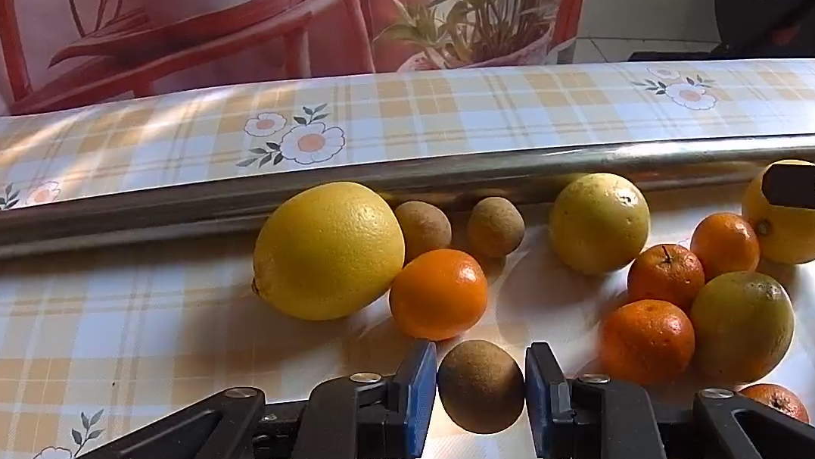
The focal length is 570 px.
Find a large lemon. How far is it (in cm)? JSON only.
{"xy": [329, 249], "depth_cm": 20.9}
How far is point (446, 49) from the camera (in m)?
0.805
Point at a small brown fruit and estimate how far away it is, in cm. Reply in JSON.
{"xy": [480, 385], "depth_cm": 13.6}
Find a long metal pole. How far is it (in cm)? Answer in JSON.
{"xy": [412, 181], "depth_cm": 26.3}
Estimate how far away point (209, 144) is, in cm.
31.8
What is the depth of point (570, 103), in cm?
37.1
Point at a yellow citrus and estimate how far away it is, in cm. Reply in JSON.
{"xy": [599, 223], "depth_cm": 24.5}
